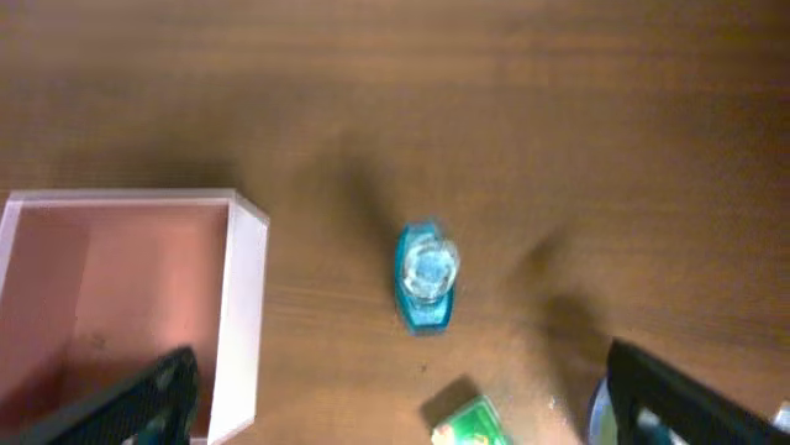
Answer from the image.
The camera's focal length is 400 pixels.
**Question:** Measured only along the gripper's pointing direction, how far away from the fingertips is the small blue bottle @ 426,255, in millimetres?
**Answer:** 128

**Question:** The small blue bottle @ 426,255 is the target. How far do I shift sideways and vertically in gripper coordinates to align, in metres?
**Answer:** right by 0.019 / down by 0.041

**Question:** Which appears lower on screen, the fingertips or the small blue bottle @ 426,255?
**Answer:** the fingertips

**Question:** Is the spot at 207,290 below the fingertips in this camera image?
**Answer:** no

